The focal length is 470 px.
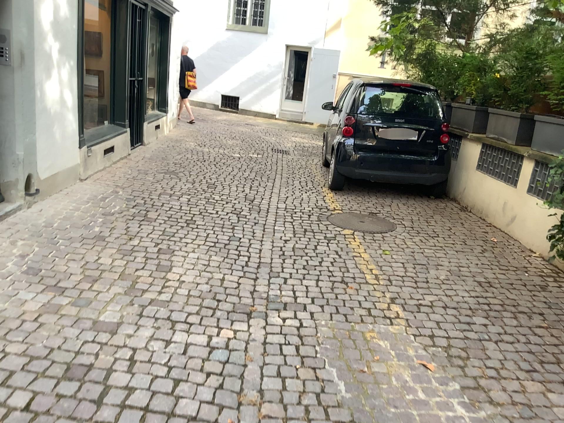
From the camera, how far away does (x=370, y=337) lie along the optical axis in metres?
2.73

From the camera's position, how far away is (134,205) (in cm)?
466

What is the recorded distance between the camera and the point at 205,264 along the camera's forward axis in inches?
138

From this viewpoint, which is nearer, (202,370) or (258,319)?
(202,370)

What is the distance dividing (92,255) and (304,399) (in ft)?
6.45

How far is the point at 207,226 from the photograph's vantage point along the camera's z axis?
4336mm

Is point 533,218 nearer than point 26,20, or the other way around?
point 26,20

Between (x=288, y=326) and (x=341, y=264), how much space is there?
115 cm

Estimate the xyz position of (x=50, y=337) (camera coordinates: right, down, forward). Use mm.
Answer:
(-1131, 625, 2336)

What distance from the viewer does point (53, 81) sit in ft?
14.2

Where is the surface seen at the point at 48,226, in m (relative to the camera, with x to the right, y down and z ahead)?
(-1.84, 0.12, 3.76)

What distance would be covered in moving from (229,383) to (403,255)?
7.80ft

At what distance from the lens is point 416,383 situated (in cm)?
232

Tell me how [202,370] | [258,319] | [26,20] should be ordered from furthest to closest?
[26,20]
[258,319]
[202,370]

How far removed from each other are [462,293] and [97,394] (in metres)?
2.57

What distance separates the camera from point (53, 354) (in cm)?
220

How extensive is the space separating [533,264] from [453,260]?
74cm

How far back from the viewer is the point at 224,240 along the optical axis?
4062 mm

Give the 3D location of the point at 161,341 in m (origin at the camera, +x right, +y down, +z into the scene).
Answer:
(-0.61, 0.68, 2.45)

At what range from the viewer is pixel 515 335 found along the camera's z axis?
2.89m

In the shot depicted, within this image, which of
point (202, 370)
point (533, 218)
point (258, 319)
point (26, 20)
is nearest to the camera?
point (202, 370)

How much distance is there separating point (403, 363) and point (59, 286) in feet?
6.76
